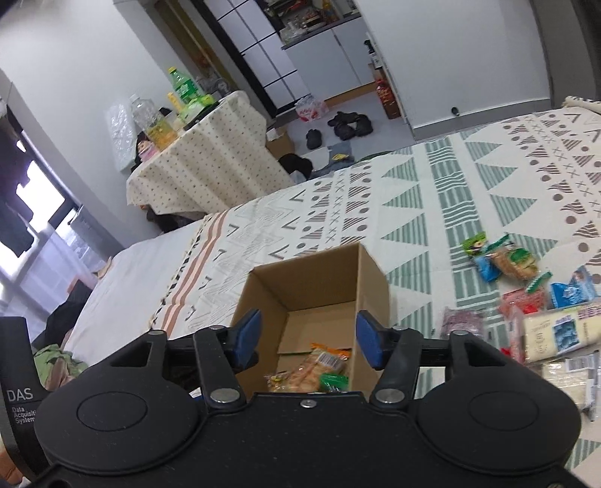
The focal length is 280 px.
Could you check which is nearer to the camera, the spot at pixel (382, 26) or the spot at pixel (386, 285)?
spot at pixel (386, 285)
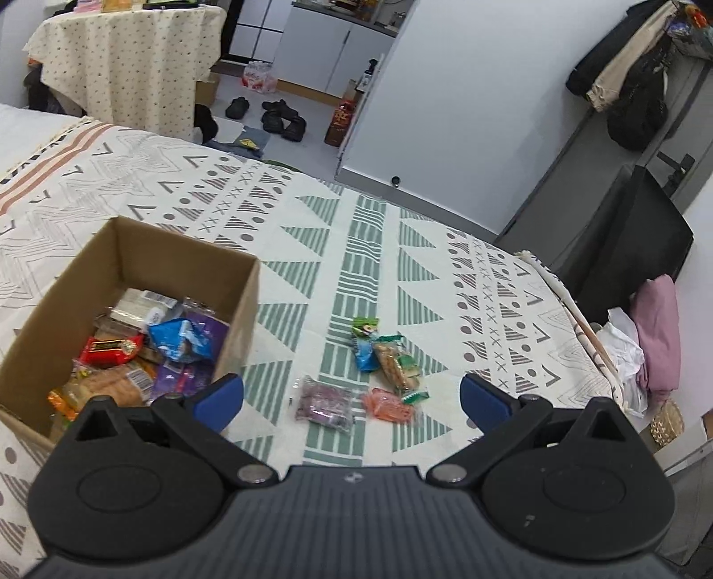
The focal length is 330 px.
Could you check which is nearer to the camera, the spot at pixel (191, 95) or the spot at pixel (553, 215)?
spot at pixel (191, 95)
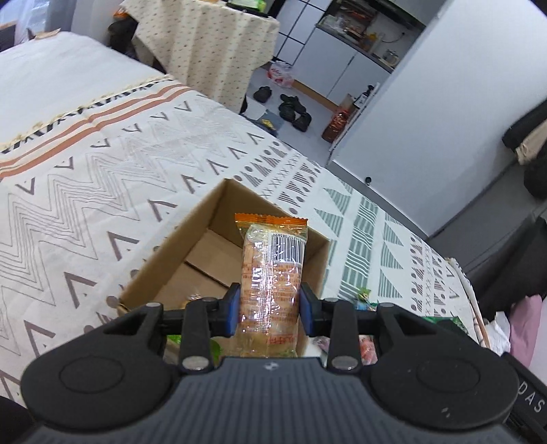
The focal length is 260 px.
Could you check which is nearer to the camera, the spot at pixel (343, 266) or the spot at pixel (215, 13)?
spot at pixel (343, 266)
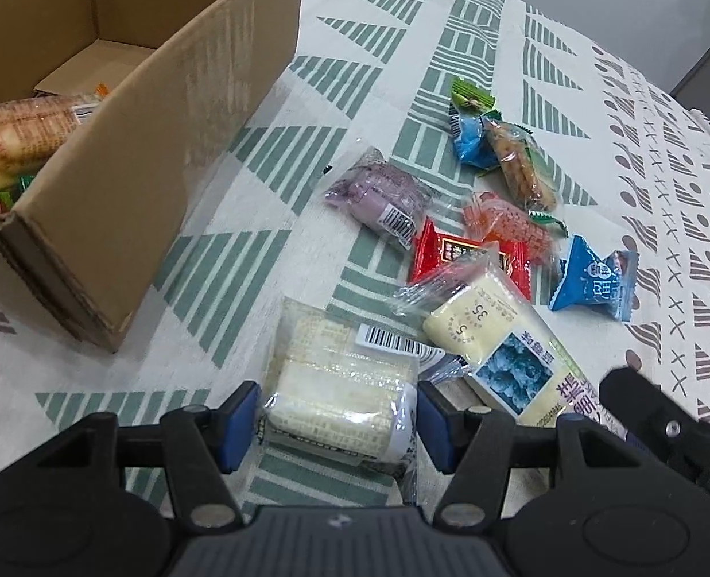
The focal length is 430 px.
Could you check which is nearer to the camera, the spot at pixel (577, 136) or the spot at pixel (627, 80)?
spot at pixel (577, 136)
